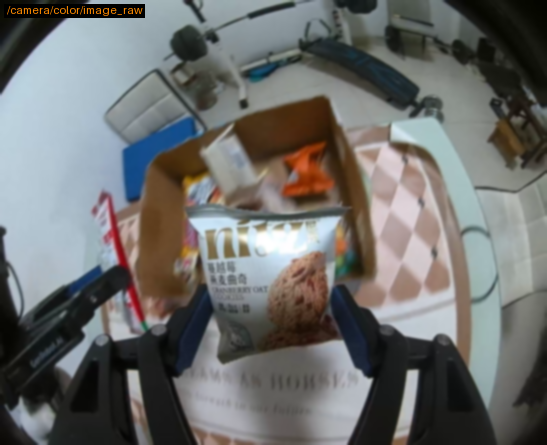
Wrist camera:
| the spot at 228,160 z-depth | 30 cm. |
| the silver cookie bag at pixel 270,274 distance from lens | 11 cm. |
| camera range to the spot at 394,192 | 30 cm. |
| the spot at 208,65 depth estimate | 147 cm. |
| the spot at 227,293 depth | 11 cm. |
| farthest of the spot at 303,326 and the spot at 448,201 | The spot at 448,201. |
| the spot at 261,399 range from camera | 28 cm. |
